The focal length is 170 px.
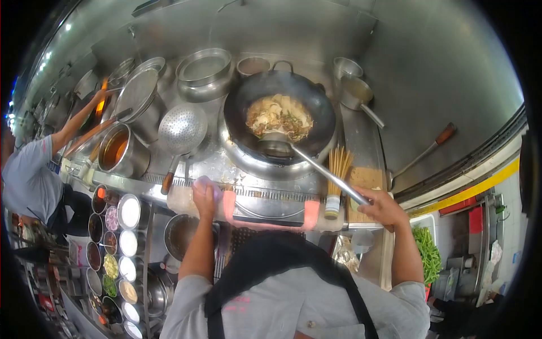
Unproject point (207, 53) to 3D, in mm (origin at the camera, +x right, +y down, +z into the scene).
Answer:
(-333, -662, 743)

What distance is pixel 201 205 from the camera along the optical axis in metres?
0.545

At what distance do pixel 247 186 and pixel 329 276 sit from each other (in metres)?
0.511

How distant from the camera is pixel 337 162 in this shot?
65.8cm

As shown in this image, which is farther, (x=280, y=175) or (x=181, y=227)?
(x=181, y=227)

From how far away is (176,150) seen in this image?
0.696 m

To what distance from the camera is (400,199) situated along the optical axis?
1.675 ft

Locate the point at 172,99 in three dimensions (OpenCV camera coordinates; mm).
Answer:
(-637, -492, 954)

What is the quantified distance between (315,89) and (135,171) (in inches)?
37.24

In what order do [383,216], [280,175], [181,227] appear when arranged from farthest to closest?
[181,227] → [280,175] → [383,216]

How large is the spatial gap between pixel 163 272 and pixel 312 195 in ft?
3.167

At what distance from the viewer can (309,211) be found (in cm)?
60.7

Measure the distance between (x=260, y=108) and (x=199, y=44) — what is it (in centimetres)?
68.4

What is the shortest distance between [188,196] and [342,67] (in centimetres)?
105.8

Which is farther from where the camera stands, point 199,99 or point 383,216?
point 199,99

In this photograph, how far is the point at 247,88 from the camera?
715 mm

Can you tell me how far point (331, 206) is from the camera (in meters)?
0.585

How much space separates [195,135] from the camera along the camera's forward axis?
29.18 inches

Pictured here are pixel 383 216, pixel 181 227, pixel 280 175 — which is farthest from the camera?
pixel 181 227

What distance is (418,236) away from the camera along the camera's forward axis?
647mm

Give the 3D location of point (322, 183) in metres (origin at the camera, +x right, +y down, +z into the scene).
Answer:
(0.236, 0.041, 0.721)

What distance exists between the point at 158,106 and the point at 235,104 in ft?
1.371
